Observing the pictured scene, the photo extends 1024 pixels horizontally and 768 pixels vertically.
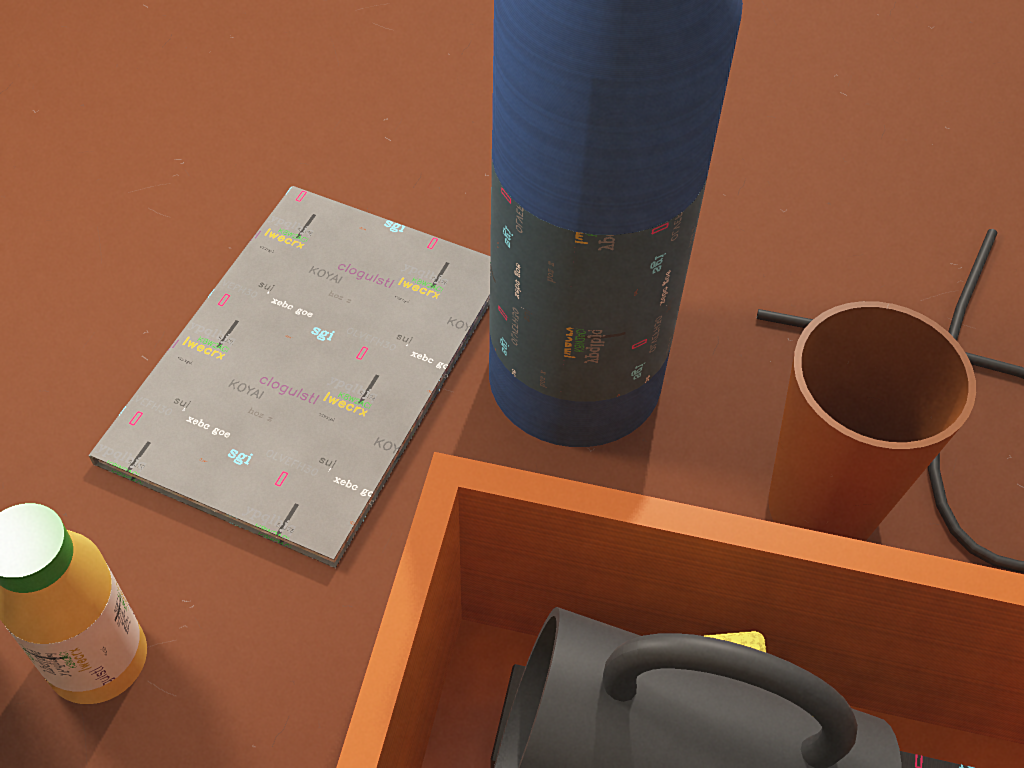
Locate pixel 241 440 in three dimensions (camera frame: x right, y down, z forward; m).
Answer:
(-0.129, 0.027, 0.595)

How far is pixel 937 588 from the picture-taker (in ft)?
1.438

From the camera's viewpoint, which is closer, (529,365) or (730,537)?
(730,537)

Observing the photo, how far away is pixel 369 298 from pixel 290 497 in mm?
121

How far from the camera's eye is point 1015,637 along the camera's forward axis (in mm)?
454

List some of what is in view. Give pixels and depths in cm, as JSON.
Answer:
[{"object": "mug", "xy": [678, 706], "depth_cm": 37.1}, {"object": "bottle", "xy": [66, 607], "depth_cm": 46.7}]

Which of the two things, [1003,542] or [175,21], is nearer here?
[1003,542]

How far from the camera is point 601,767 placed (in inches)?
14.23

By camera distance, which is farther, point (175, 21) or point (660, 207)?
point (175, 21)

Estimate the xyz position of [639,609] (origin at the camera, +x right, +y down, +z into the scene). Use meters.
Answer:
(0.051, 0.091, 0.505)

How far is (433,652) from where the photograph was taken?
0.480 meters

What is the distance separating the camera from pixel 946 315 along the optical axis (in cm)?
66.0

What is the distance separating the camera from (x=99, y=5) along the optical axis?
786mm

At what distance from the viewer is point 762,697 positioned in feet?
1.260

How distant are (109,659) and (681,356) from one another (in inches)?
12.21

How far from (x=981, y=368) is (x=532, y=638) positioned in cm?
27.7

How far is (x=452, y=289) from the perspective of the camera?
65.0 centimetres

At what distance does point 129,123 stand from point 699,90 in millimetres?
414
